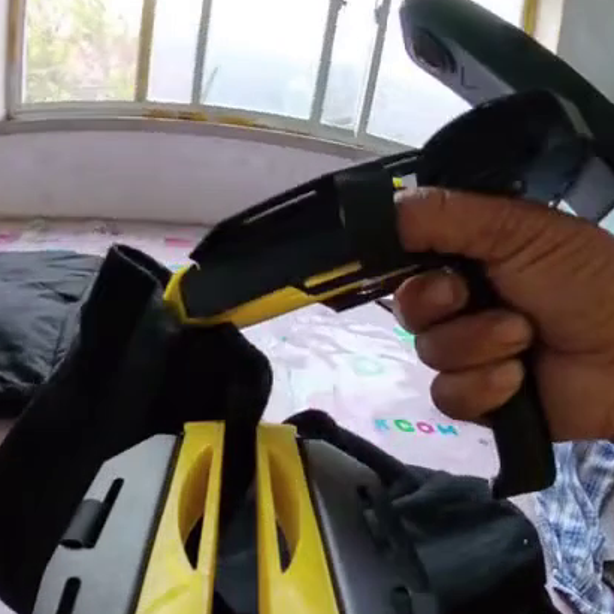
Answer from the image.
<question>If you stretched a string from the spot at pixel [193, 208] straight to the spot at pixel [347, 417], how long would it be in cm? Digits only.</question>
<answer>122.0</answer>
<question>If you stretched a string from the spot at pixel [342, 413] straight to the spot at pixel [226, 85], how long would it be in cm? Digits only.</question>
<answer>149.3</answer>
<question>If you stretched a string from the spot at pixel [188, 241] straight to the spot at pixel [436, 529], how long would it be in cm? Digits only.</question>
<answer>123.8</answer>
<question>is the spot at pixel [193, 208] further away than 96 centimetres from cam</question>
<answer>yes</answer>
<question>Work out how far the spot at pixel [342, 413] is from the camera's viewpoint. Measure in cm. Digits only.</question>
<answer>67.1</answer>
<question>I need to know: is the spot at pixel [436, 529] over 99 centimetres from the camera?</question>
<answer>no</answer>
